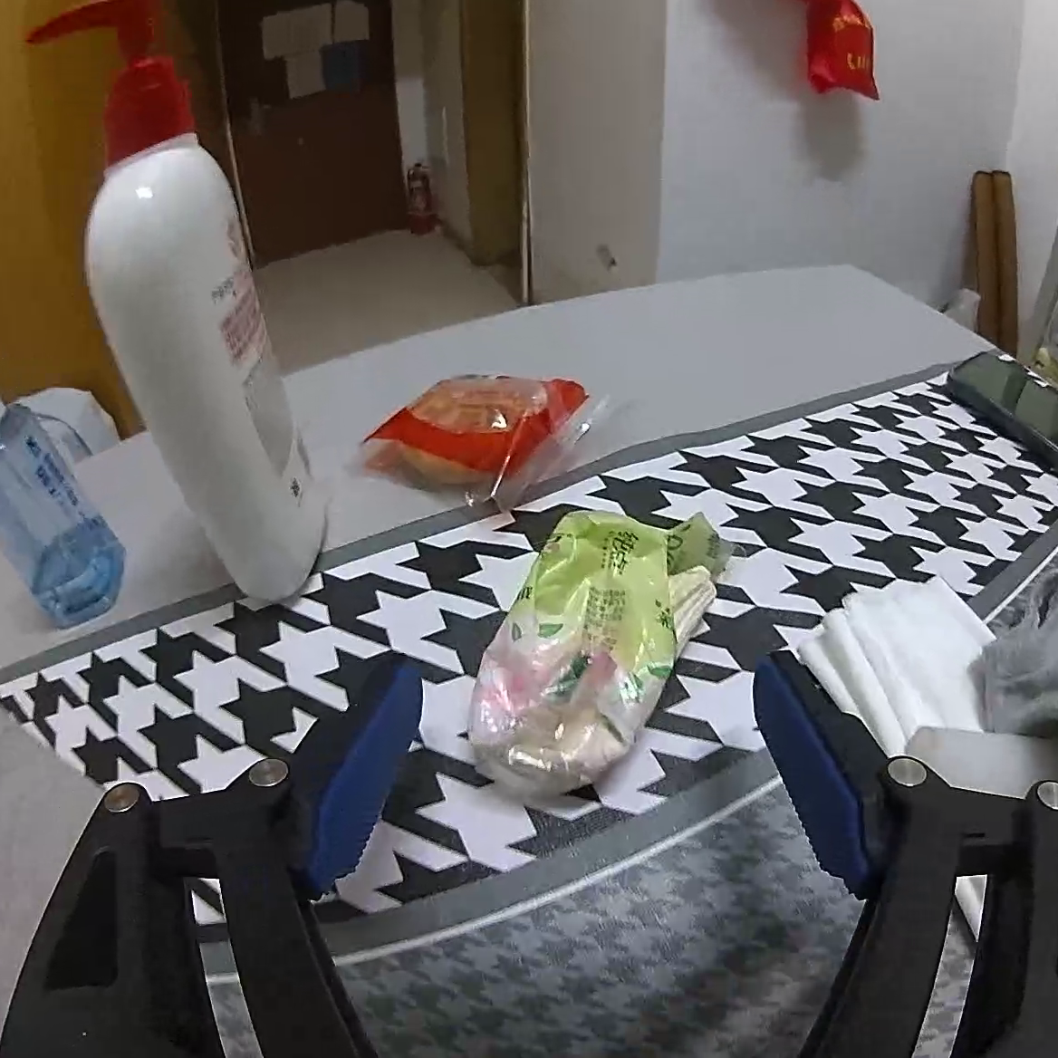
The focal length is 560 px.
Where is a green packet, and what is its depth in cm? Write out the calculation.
Position in the image: (596, 651)
Edges: (512, 606), (664, 688)
Apparent span = sqrt((664 - 512)^2 + (688 - 606)^2) = 173 px
Physical span ≈ 4.2 cm
Distance = focal length * physical span / apparent span = 560 * 4.2 / 173 = 13.6 cm
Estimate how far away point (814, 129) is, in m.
1.065
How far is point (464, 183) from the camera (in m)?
2.310
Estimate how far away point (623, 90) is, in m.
1.017
